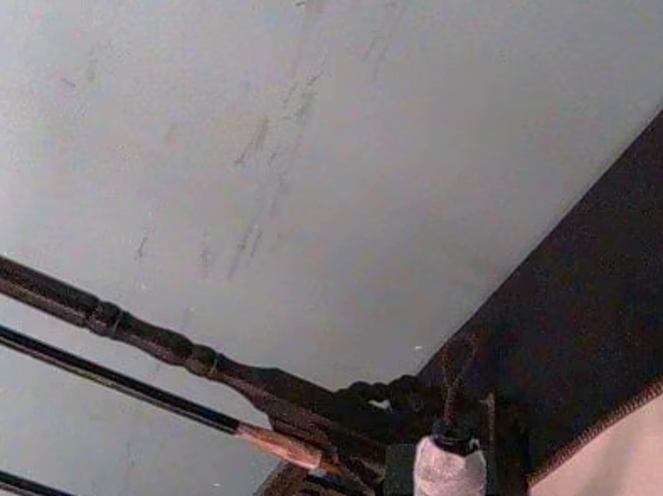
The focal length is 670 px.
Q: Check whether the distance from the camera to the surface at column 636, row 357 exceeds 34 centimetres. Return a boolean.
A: false
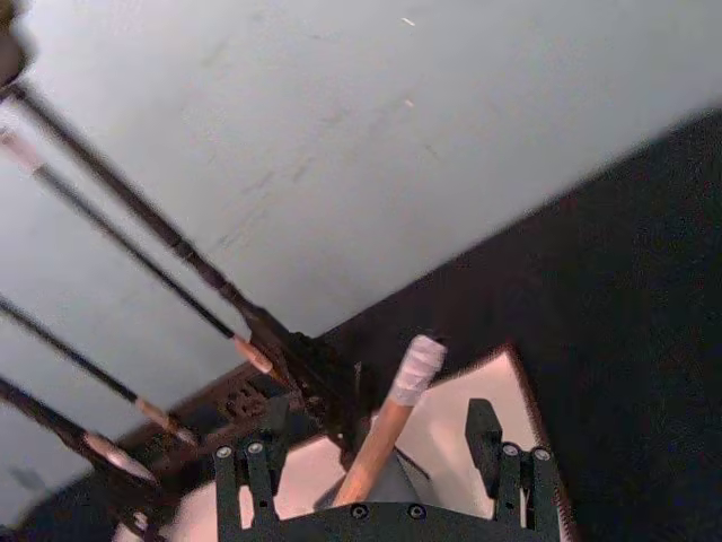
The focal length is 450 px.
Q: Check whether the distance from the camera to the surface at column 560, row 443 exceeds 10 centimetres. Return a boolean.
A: true
